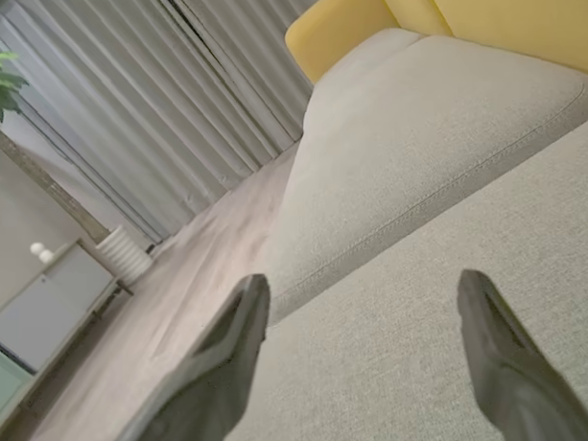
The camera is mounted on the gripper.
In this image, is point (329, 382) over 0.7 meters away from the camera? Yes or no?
No.

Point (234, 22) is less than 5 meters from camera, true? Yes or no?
Yes.

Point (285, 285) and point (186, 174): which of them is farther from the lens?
point (186, 174)

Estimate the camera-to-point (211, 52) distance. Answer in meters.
3.61

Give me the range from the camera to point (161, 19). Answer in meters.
3.57

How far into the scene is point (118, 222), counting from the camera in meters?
4.02

